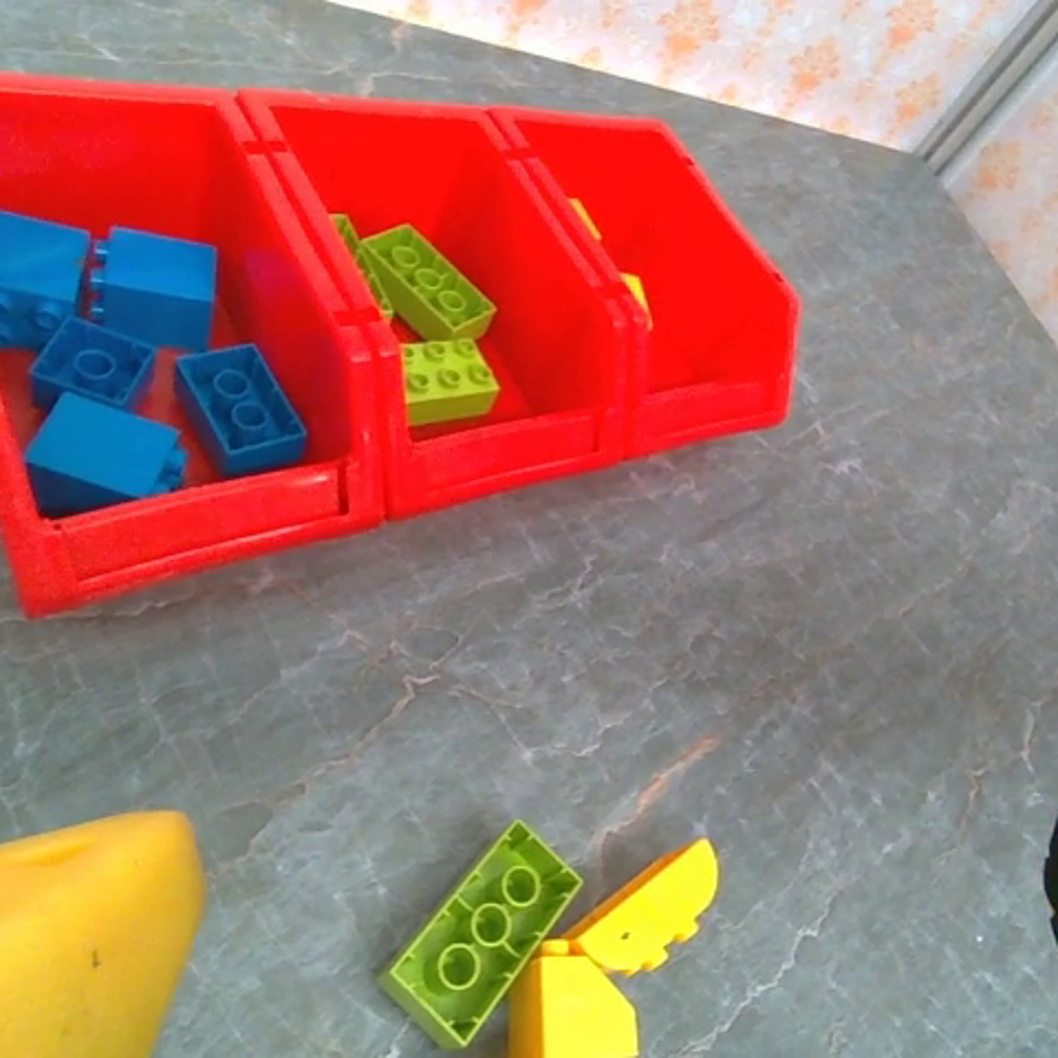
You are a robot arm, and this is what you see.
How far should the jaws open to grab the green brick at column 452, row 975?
Something like 1.2in.
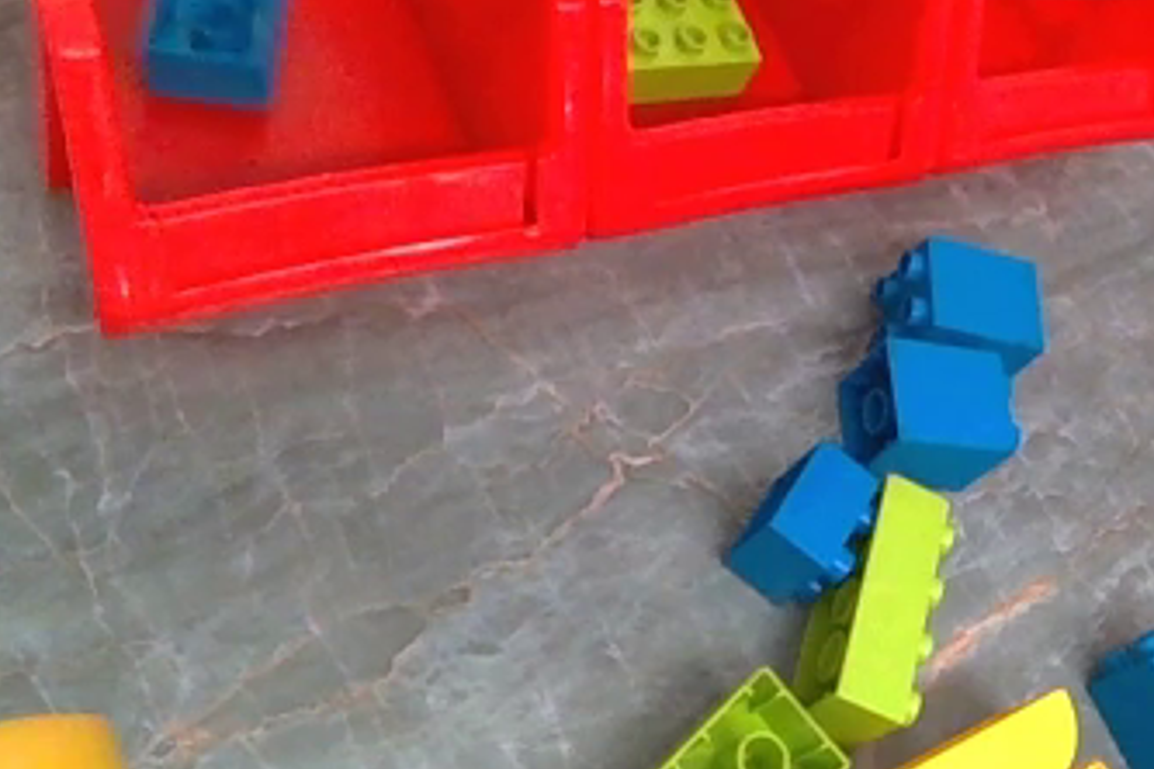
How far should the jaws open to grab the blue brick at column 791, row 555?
Something like 1.1in.
